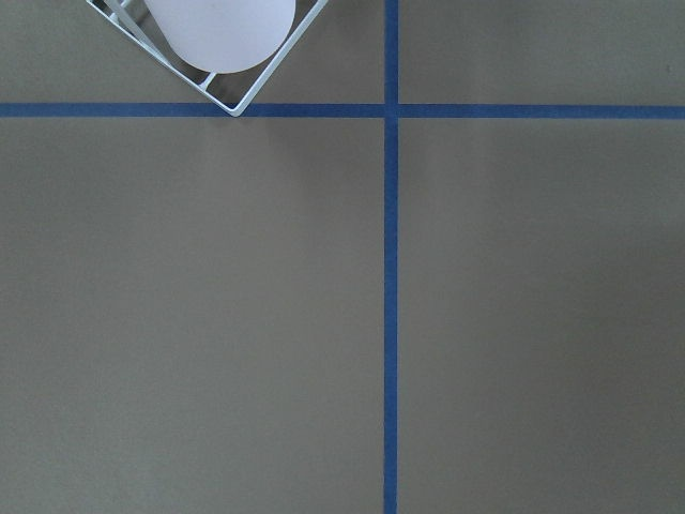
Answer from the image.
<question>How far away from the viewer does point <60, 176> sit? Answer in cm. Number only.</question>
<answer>36.0</answer>
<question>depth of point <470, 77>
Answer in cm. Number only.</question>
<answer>36.5</answer>
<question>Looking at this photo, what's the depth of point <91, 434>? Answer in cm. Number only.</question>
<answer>36.7</answer>
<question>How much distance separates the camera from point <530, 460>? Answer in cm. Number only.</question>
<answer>37.7</answer>
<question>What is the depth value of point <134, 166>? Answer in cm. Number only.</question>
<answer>36.1</answer>
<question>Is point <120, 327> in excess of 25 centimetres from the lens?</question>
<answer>yes</answer>
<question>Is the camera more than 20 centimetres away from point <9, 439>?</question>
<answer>yes</answer>
